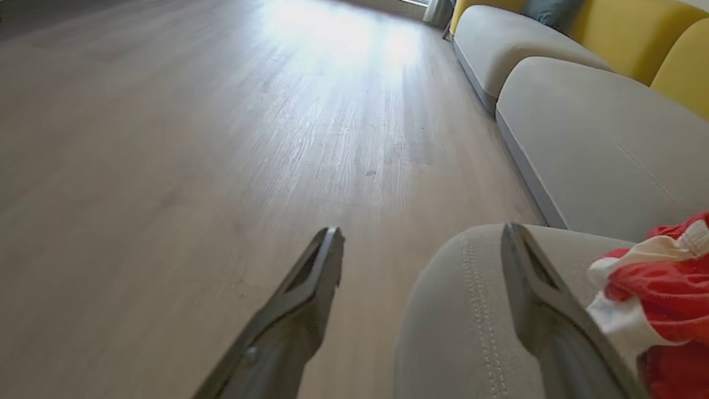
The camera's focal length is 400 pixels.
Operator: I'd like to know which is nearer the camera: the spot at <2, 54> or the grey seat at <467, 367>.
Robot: The grey seat at <467, 367>.
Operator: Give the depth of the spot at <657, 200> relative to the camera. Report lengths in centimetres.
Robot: 62.5 centimetres.
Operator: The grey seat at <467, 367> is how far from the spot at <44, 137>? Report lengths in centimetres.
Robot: 114.4 centimetres.
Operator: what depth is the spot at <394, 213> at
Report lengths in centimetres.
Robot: 101.8 centimetres.
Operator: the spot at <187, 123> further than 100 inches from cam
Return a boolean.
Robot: False
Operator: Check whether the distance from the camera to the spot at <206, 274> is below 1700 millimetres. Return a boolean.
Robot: True
